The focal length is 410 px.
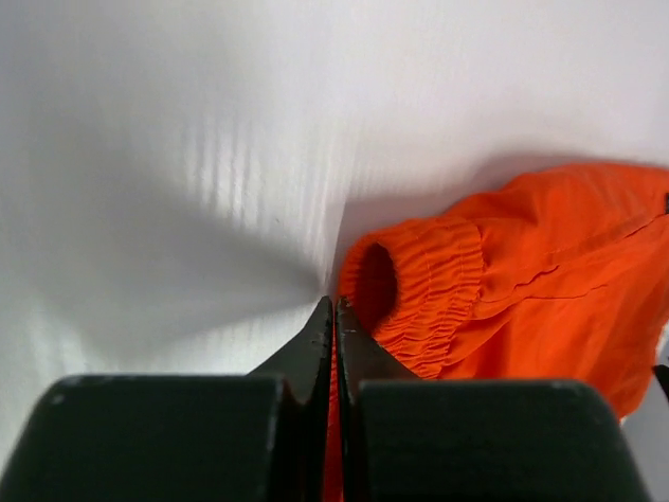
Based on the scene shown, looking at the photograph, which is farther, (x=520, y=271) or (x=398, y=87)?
(x=520, y=271)

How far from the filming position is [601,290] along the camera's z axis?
0.958 feet

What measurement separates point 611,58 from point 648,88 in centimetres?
5.8

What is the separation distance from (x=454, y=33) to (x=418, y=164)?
0.149 ft

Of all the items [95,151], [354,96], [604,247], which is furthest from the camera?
[604,247]

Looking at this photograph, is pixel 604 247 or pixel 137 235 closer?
pixel 137 235

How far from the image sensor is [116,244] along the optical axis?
108mm

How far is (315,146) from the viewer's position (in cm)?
12.8

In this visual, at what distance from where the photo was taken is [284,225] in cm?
13.4

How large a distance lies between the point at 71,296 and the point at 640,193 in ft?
0.972

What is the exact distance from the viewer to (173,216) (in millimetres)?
113

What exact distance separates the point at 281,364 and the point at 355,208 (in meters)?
0.076

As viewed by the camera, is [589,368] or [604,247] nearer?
[604,247]

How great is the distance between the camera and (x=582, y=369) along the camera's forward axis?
328mm

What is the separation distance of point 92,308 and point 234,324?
4.4cm

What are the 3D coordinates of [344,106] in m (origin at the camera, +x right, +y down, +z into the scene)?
(0.003, -0.045, 0.128)

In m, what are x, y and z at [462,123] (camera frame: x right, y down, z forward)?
(0.049, -0.050, 0.161)

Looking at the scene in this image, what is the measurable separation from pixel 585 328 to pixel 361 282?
0.237 metres

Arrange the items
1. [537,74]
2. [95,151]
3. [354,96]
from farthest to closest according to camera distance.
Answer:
[537,74] → [354,96] → [95,151]

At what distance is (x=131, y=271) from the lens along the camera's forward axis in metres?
0.113

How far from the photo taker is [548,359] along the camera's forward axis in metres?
0.282

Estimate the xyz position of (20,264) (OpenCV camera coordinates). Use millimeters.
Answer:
(-75, 3, 98)

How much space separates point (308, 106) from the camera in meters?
0.121
